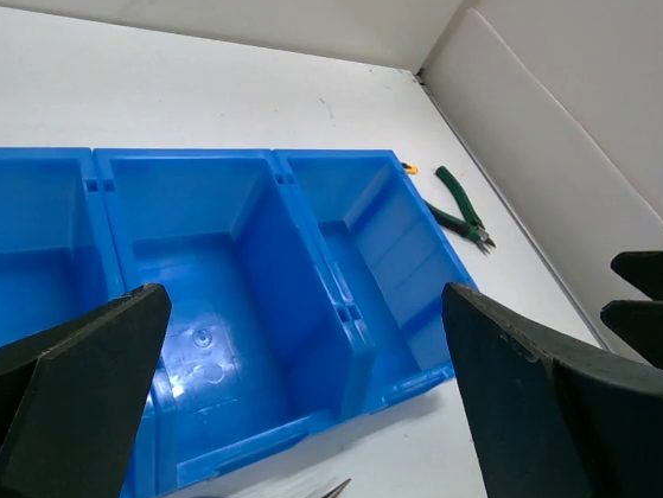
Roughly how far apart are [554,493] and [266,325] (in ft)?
1.223

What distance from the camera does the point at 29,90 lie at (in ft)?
1.557

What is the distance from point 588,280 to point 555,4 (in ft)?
1.437

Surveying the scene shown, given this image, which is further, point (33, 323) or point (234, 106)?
point (234, 106)

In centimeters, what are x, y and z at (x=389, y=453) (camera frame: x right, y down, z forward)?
(5.3, 18.7, 42.7)

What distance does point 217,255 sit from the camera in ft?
1.515

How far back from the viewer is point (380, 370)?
47.1cm

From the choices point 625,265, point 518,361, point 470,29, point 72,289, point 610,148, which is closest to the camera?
point 518,361

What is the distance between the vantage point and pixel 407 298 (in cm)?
49.9

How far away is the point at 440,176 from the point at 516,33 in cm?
29.6

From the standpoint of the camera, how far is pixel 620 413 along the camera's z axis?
6.3cm

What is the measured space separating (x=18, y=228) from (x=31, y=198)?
3.6 centimetres

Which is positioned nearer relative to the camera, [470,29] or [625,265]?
[625,265]

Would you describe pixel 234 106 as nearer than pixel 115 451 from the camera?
No

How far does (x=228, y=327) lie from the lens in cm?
42.4

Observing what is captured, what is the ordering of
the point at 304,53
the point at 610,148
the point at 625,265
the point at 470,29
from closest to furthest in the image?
the point at 625,265 < the point at 610,148 < the point at 304,53 < the point at 470,29

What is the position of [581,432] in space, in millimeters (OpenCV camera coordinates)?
(39, 28, 73)

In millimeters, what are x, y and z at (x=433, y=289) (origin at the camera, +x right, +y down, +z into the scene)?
(102, 41, 470)

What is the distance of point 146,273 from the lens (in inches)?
16.40

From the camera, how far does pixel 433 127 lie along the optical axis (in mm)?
815

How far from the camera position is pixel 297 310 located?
1.292ft

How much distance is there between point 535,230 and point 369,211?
40.5 centimetres

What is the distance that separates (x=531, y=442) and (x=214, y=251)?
0.405 metres
